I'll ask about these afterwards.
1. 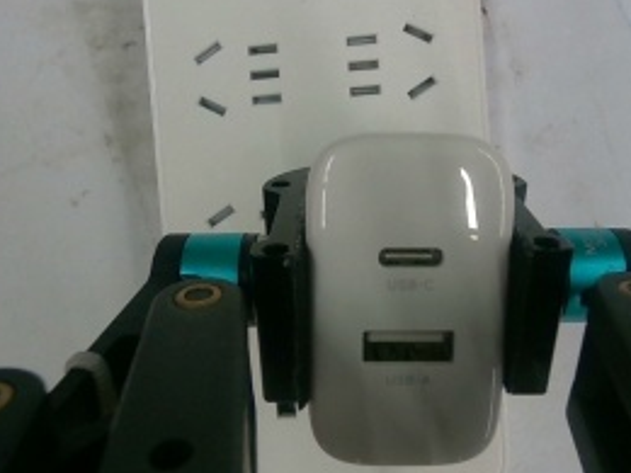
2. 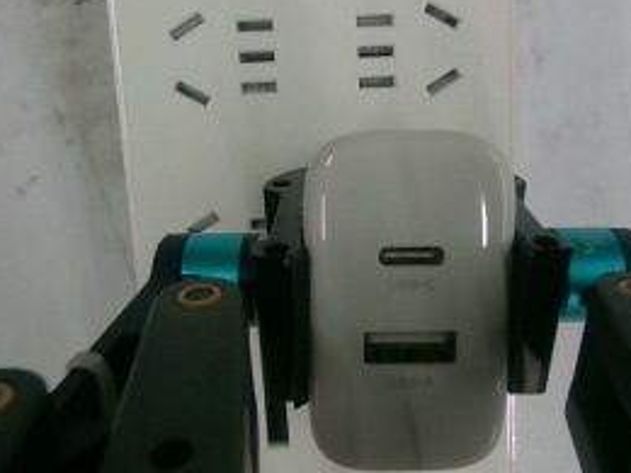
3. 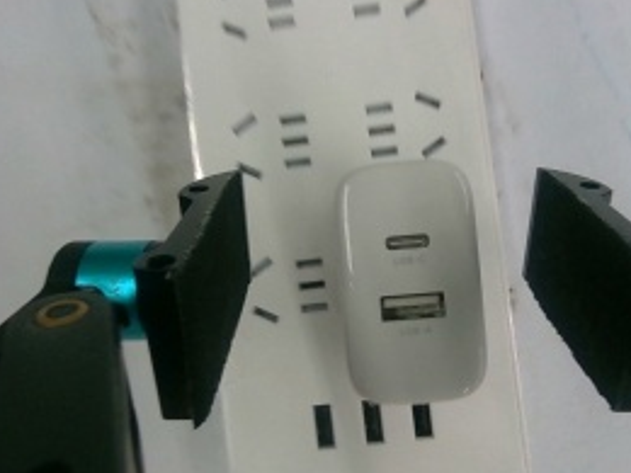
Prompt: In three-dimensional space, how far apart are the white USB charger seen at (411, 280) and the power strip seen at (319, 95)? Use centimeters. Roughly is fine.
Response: I'd say 6 centimetres.

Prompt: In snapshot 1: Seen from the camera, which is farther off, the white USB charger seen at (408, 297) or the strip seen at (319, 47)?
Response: The strip is deeper.

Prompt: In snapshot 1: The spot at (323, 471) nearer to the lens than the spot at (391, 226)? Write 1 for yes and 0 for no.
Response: 0

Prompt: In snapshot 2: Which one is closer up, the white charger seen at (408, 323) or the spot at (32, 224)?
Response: The white charger seen at (408, 323) sits closer.

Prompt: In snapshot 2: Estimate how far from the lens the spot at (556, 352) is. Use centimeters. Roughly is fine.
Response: Its depth is about 15 centimetres.

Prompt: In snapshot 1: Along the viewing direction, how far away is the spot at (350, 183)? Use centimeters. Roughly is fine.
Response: Close to 9 centimetres.

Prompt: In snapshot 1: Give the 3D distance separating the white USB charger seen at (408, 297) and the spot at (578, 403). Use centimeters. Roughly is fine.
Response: About 3 centimetres.

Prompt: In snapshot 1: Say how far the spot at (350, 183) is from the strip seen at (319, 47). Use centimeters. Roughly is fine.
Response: Estimated: 5 centimetres.

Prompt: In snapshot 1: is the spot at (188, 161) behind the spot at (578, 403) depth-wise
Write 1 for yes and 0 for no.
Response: 1

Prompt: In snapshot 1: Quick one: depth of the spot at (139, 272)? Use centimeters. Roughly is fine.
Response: Looks like 17 centimetres.

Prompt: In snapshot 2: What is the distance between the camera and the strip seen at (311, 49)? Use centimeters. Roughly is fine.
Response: Close to 11 centimetres.

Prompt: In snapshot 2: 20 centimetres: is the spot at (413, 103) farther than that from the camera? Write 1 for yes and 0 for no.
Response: 0

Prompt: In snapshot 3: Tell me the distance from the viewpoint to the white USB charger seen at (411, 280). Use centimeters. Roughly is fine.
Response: Close to 14 centimetres.

